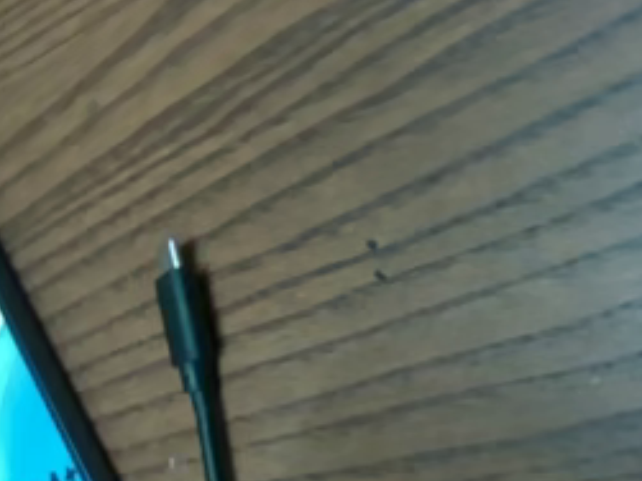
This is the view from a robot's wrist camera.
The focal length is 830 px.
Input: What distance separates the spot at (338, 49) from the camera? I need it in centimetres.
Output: About 17 cm.
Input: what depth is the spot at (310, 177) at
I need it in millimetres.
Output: The depth is 168 mm.
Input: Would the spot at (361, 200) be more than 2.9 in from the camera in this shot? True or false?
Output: true
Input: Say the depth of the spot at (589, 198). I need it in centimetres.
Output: Looks like 14 cm.
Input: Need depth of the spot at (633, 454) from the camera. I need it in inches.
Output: Its depth is about 5 in.
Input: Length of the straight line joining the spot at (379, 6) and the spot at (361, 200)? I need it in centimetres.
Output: Around 4 cm.
